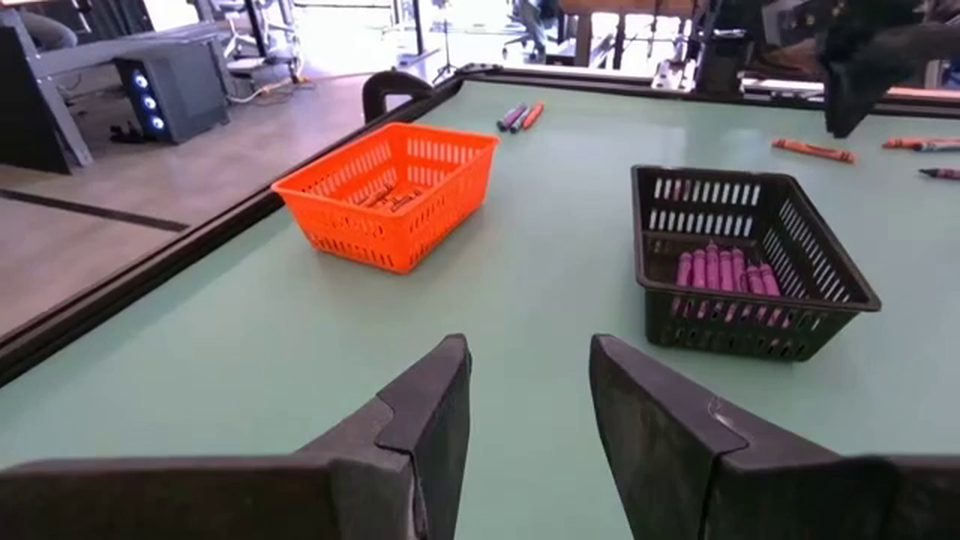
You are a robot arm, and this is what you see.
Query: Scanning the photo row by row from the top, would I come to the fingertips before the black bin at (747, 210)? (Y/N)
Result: N
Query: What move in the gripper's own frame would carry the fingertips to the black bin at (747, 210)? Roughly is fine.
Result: right: 0.19 metres, down: 0.03 metres, forward: 0.27 metres
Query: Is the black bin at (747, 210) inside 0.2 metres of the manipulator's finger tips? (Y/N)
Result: N
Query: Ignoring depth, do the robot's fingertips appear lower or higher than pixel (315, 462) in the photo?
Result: higher
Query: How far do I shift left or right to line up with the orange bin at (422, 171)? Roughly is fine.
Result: left: 0.07 metres
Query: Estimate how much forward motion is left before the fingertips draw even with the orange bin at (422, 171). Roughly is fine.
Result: 0.37 metres
